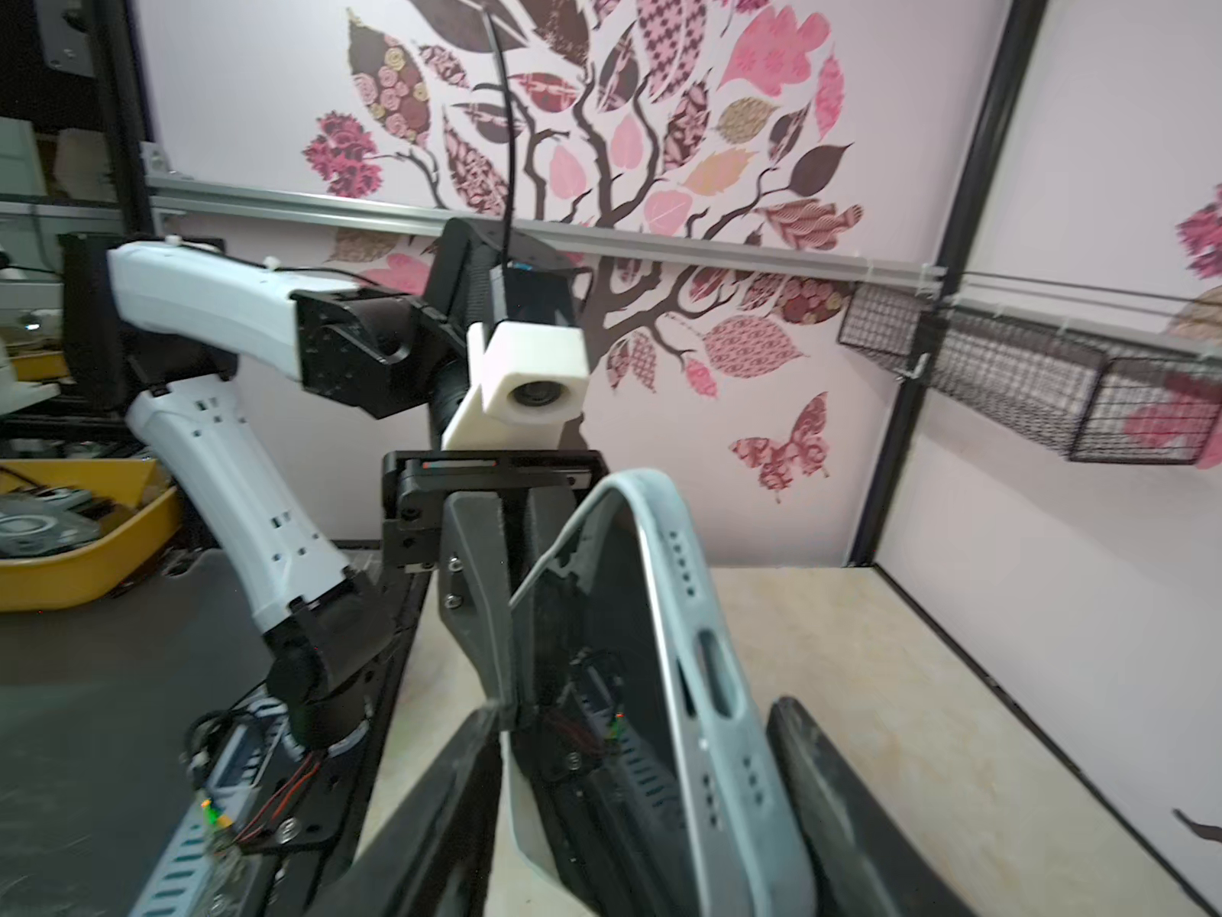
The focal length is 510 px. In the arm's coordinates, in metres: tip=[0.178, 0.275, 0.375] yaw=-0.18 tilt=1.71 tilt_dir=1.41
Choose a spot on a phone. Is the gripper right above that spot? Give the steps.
Phone: pixel (646, 679)
Going straight down, the gripper lands at: (627, 728)
Gap right in the picture ~ 0.002 m
Gap up in the picture ~ -0.003 m
Picture right, in the arm's axes = (cos(yaw), sin(yaw)) = (cos(-0.18), sin(-0.18)) = (0.984, -0.179)
Picture up, in the arm's axes = (-sin(yaw), cos(yaw)) = (0.179, 0.984)
Move = gap right * picture right + gap up * picture up = 0.002 * (0.984, -0.179) + (-0.003) * (0.179, 0.984) = (0.001, -0.003) m
New position = tip + move = (0.178, 0.275) + (0.001, -0.003) = (0.179, 0.272) m
Length of the move = sqrt(0.001**2 + (-0.003)**2) = 0.003 m
Lined up (within 0.02 m)? 0.003 < 0.02, so yes
